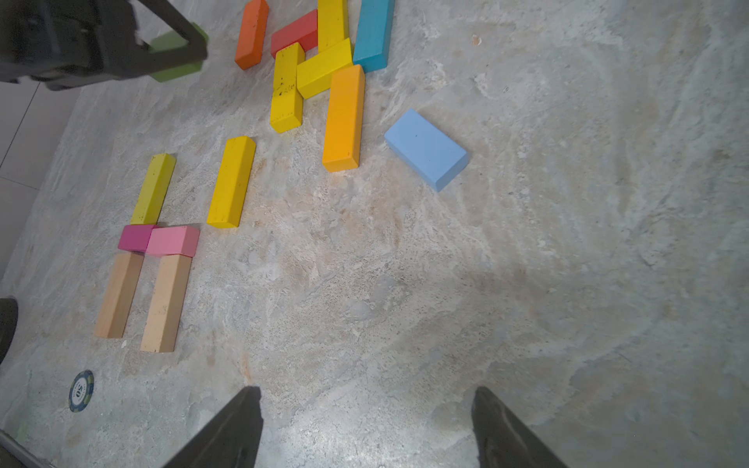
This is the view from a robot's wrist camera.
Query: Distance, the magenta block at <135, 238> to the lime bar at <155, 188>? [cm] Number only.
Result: 6.1
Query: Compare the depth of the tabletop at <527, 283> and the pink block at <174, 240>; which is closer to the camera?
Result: tabletop
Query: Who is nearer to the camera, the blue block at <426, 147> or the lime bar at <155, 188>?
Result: blue block
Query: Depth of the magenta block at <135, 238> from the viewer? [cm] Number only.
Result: 31.0
